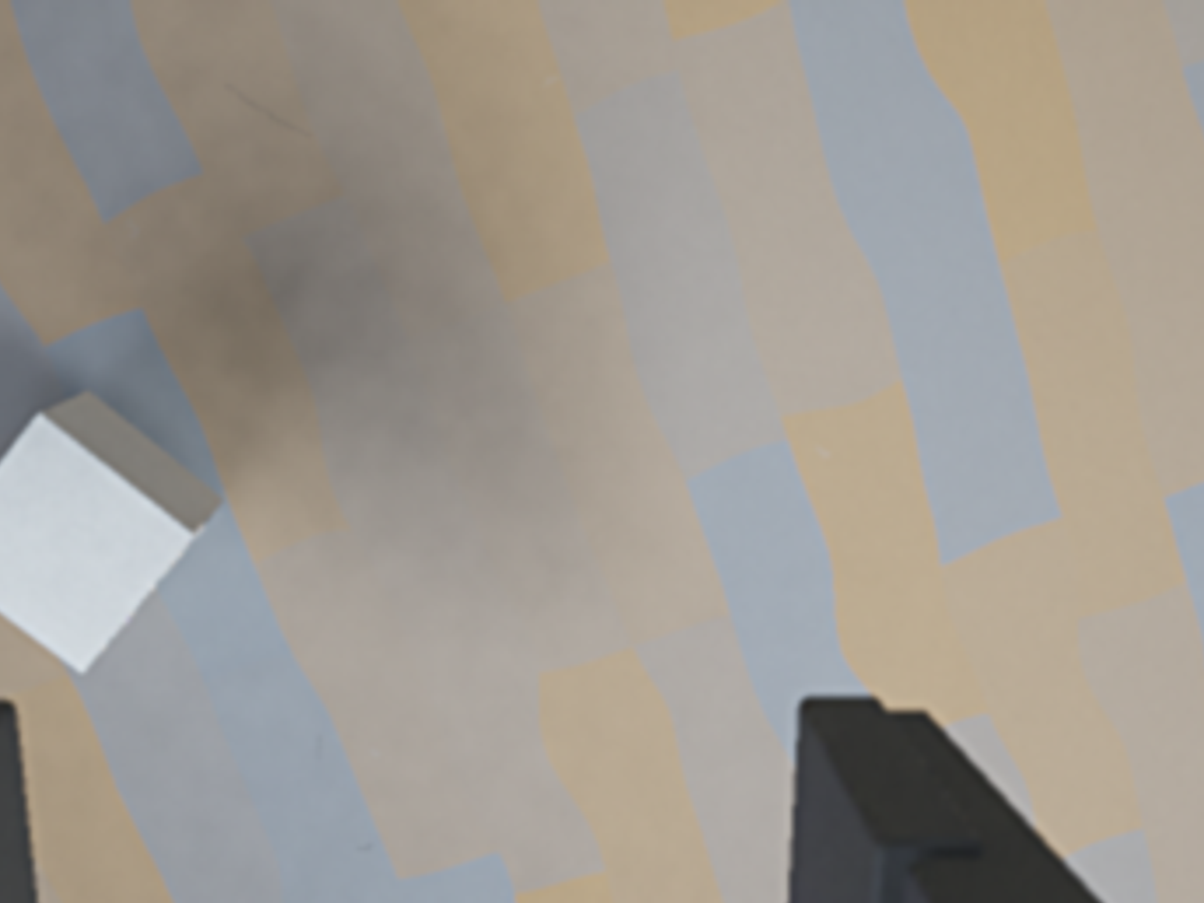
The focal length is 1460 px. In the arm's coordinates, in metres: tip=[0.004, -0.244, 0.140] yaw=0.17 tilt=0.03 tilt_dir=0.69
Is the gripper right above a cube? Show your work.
Cube: pixel (75, 526)
Where the gripper would land: (431, 649)
Error right in the image: about -0.038 m
Error up in the image: about 0.022 m
Image right, in the arm's axes = (cos(yaw), sin(yaw)) = (cos(0.17), sin(0.17)) = (0.986, 0.169)
Image up, in the arm's axes = (-sin(yaw), cos(yaw)) = (-0.169, 0.986)
Move = error right * image right + error up * image up = -0.038 * (0.986, 0.169) + 0.022 * (-0.169, 0.986) = (-0.041, 0.015) m
Target = tip + move = (0.004, -0.244) + (-0.041, 0.015) = (-0.037, -0.229) m
Length of the move = sqrt((-0.041)^2 + 0.015^2) = 0.044 m
Lined up (within 0.02 m)? 0.044 >= 0.02, so no
